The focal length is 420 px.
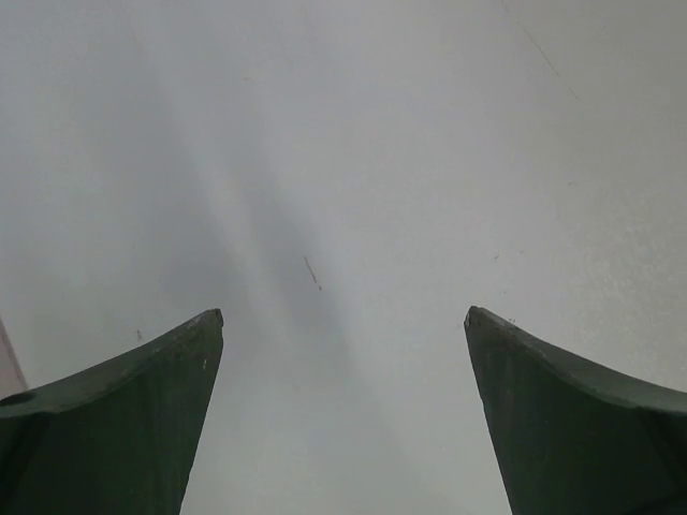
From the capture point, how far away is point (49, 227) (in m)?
0.31

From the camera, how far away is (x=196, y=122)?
0.29 metres

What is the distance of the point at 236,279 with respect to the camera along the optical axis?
0.29m

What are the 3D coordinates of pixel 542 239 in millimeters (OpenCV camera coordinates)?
(122, -13, 259)

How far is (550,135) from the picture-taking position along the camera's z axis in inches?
10.14

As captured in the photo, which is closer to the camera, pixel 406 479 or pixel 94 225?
pixel 406 479

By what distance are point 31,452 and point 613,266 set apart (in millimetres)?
287

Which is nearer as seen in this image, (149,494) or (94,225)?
(149,494)

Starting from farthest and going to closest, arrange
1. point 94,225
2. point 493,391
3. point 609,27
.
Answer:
point 94,225
point 609,27
point 493,391

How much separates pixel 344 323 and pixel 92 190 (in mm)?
211

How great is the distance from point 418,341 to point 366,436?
0.239ft

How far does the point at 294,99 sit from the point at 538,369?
24.5 cm

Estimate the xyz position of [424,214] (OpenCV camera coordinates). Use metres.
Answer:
(0.049, -0.030, 0.269)

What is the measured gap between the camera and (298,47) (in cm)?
28.0

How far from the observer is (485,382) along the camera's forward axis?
125 millimetres

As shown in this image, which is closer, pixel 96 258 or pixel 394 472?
pixel 394 472

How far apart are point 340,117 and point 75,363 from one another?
0.874 feet

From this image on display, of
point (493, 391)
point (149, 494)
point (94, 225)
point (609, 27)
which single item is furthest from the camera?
point (94, 225)

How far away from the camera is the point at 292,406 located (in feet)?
0.93

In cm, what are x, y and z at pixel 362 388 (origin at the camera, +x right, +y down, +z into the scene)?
(0.9, 8.5, 27.5)

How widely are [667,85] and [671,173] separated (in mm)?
54

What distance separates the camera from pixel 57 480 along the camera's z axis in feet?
0.21

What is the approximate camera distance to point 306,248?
0.918ft
